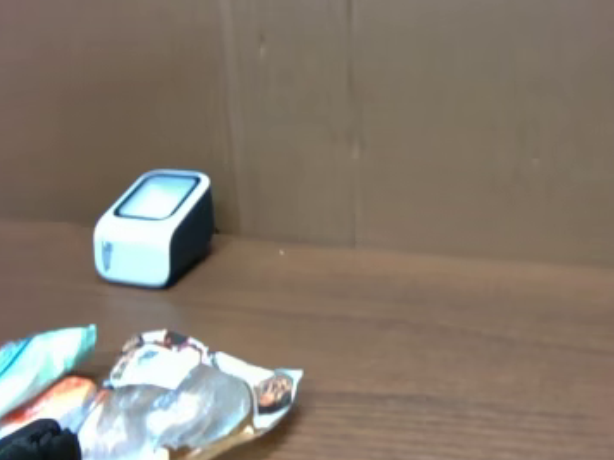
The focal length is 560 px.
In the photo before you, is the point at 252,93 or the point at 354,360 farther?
the point at 252,93

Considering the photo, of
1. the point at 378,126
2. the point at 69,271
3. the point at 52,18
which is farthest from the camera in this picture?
the point at 52,18

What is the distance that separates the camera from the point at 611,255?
565 millimetres

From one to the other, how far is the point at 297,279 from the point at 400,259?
121 mm

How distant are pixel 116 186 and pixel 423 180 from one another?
0.401 metres

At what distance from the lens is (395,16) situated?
1.817 ft

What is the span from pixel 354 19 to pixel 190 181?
0.244 m

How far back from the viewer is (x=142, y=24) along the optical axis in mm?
656

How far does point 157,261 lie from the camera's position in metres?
0.569

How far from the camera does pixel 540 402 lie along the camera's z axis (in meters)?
0.378

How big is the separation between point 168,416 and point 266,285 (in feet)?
0.796

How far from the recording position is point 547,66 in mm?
521

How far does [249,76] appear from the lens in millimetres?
631

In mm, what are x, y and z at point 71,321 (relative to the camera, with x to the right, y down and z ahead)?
(-213, 84, 533)

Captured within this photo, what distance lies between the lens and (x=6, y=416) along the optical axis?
36.6 cm

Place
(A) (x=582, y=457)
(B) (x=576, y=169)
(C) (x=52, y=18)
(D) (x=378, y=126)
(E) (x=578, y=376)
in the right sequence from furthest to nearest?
(C) (x=52, y=18) > (D) (x=378, y=126) > (B) (x=576, y=169) > (E) (x=578, y=376) > (A) (x=582, y=457)

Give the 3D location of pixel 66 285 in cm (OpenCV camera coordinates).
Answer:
(-24.8, 5.8, 60.8)

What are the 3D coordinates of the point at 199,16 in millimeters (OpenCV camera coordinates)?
(-114, -231, 627)

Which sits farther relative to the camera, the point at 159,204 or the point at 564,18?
the point at 159,204

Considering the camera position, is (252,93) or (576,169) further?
(252,93)

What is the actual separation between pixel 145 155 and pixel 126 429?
437 mm

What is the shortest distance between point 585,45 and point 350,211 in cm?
29.6

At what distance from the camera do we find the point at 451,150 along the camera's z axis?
0.583m
